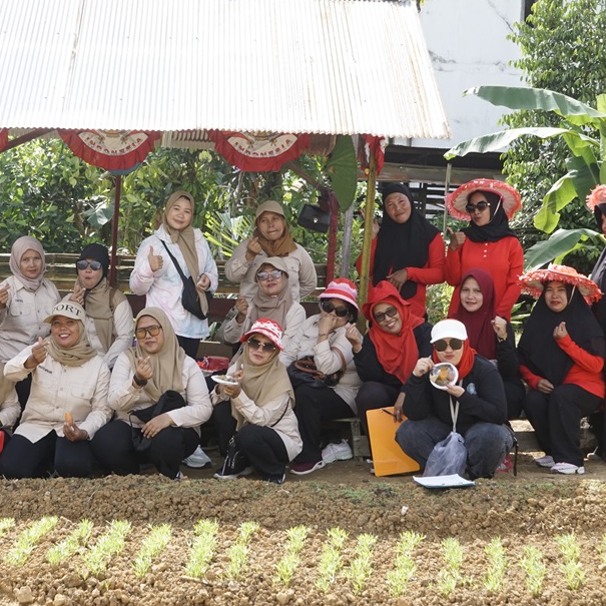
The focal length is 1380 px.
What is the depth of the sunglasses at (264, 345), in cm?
727.0
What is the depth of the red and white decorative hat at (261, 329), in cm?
730.0
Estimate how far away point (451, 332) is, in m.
6.900
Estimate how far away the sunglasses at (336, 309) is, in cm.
762.0
